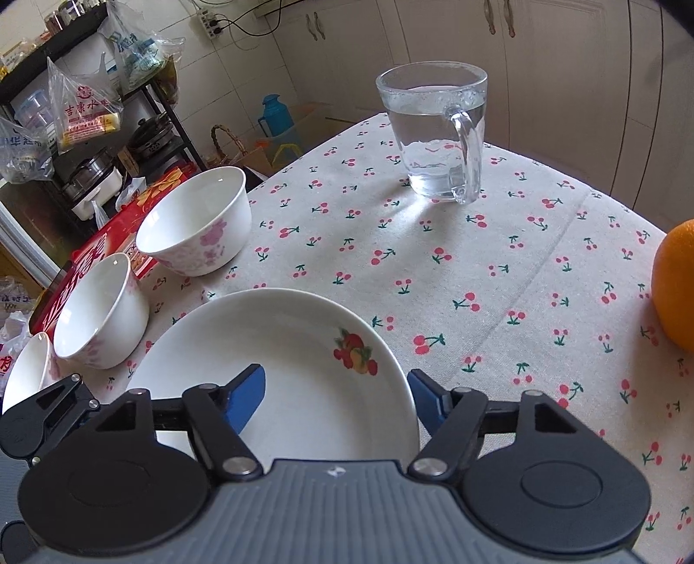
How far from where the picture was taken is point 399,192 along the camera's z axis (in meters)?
0.257

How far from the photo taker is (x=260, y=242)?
267mm

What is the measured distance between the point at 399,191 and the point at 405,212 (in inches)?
1.13

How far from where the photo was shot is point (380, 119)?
35.8cm

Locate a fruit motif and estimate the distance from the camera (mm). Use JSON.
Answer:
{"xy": [356, 352], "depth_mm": 144}

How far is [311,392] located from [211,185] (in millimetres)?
221

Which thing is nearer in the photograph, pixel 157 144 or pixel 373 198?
pixel 373 198

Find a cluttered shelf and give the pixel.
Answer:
(87, 143)

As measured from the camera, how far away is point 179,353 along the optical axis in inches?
6.68

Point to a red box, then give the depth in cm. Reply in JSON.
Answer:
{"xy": [100, 247], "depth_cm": 45.7}

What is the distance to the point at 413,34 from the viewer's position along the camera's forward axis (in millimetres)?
776

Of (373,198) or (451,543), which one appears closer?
(451,543)

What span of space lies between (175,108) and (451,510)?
1.696 meters

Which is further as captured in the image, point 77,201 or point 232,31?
point 232,31

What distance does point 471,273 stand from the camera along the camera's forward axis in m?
0.191

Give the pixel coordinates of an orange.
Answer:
(677, 286)

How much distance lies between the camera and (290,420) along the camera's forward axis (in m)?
0.151

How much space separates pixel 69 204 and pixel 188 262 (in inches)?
45.73

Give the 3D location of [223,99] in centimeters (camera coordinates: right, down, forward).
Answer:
(-56.5, -98.9, 131.9)

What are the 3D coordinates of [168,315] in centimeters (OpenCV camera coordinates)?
(-14.3, 1.5, 25.0)

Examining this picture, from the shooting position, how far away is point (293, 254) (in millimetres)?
247
